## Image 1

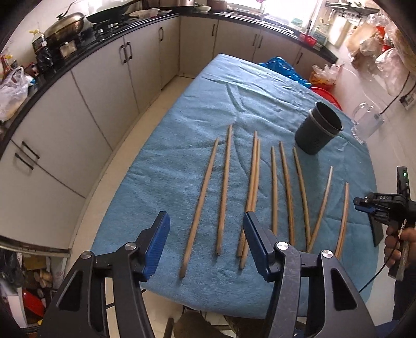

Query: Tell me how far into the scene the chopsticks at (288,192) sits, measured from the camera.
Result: Approx. 10.3 inches.
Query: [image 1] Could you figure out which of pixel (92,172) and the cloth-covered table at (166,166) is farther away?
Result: Pixel (92,172).
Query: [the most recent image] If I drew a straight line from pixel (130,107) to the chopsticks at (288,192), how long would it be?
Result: Approx. 45.5 inches.
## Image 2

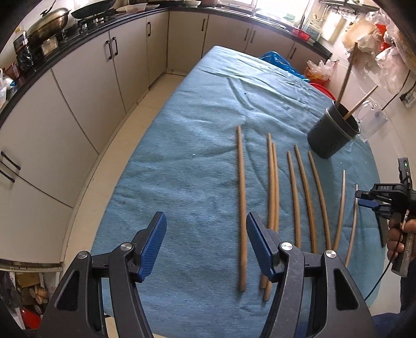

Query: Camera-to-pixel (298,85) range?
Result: Approx. 15.7 inches.
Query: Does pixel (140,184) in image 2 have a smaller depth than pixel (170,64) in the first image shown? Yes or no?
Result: Yes.
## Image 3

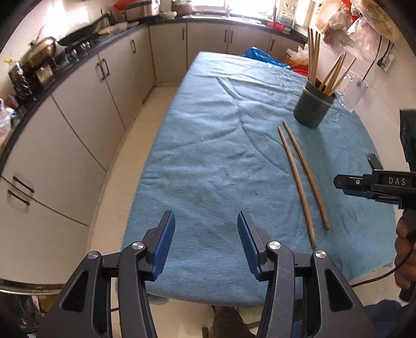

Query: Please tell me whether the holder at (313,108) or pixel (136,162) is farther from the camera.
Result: Pixel (136,162).
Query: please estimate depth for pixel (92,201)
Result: Approx. 31.3 inches.
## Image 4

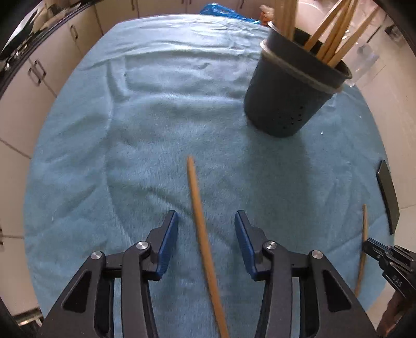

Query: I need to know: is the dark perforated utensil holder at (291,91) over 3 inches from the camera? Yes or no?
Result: Yes.
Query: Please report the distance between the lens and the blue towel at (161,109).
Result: Approx. 6.0 inches.
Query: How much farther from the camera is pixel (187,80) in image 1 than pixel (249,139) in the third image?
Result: 49.1 inches.
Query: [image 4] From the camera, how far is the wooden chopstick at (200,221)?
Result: Approx. 4.9 inches.
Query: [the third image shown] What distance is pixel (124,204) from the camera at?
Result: Approx. 36.3 inches.
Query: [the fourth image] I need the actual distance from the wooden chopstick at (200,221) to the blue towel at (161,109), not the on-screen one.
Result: Approx. 4.6 inches.
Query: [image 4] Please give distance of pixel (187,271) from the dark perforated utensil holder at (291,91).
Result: Approx. 6.5 inches.
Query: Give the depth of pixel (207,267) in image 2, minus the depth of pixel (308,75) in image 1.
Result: -34.6 inches.
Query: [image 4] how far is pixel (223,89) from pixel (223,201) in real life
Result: Approx. 5.1 inches.
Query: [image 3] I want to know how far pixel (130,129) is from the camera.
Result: Approx. 48.1 inches.
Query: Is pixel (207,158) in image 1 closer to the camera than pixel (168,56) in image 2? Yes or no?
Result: Yes.
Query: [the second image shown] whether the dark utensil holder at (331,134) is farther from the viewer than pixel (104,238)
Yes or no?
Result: Yes.
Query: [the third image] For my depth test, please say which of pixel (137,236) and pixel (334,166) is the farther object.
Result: Pixel (334,166).
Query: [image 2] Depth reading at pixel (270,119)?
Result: Approx. 11.1 inches.
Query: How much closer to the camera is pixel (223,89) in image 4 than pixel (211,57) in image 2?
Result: 7.6 inches.
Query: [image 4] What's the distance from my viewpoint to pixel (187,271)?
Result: Approx. 4.5 inches.
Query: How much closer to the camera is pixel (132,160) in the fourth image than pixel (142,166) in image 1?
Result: 4.6 inches.
